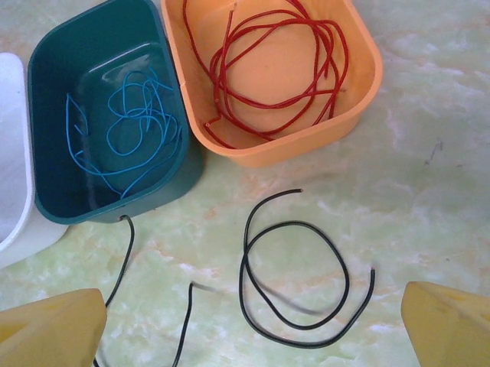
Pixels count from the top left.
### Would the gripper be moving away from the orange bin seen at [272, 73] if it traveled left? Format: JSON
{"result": true}

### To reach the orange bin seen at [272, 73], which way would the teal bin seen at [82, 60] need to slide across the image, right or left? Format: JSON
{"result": "right"}

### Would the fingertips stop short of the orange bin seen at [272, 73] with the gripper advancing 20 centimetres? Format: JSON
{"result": true}

